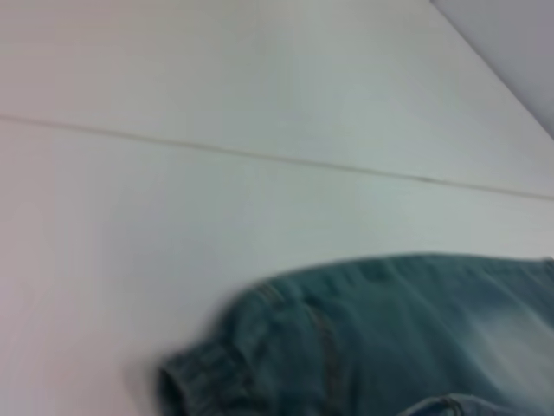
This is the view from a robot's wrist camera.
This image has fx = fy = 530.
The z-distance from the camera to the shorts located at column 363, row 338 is 337 millimeters.
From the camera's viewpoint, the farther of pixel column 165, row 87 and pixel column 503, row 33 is pixel column 503, row 33.
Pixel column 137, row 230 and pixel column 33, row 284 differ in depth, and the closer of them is pixel column 33, row 284.
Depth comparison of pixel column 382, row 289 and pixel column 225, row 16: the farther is pixel column 225, row 16.
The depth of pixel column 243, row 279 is 341 millimeters.
